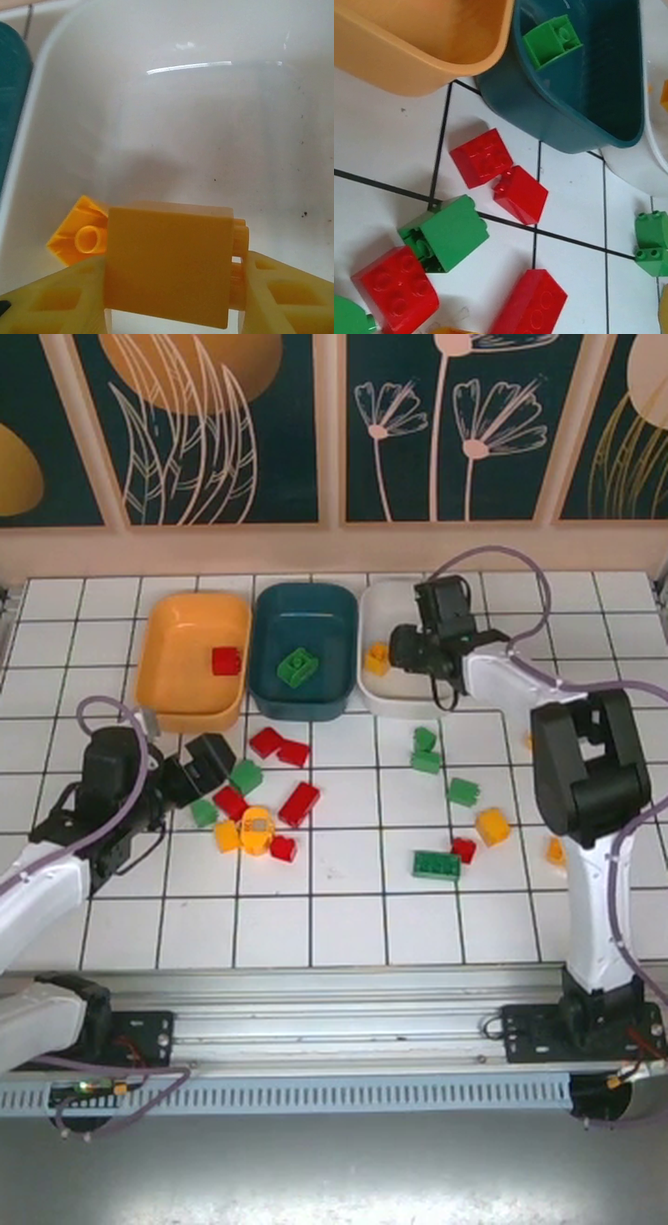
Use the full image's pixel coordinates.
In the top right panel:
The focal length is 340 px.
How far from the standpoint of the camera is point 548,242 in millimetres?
291

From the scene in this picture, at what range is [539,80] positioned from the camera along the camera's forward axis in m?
0.229

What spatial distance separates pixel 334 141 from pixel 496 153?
11.0cm

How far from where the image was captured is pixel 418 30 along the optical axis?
25.3 cm

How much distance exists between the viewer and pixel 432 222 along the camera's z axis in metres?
0.191

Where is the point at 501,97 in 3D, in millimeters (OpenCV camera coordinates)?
(0, -53, 261)

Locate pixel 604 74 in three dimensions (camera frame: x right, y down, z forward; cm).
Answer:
(11.2, -10.0, 37.1)

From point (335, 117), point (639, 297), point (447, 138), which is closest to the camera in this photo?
point (335, 117)

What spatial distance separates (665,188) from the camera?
37.8 centimetres

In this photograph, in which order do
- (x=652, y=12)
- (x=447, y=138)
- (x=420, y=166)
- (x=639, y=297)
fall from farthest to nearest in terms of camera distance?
(x=652, y=12), (x=639, y=297), (x=447, y=138), (x=420, y=166)

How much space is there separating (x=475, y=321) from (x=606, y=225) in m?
0.182

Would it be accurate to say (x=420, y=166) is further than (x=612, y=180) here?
No

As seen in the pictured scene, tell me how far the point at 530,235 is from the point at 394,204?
0.119 metres

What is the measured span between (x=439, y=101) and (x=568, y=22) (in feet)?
0.489

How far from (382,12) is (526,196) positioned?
0.170m

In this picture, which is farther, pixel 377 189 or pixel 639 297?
pixel 639 297

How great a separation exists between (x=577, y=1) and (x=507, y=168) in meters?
0.269

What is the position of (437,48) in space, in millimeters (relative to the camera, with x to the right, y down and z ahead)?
(-48, -91, 260)

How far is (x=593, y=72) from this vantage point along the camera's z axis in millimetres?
384

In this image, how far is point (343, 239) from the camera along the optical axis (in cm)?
18.6

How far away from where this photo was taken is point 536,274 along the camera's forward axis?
0.251 metres

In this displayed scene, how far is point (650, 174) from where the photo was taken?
35.4 centimetres
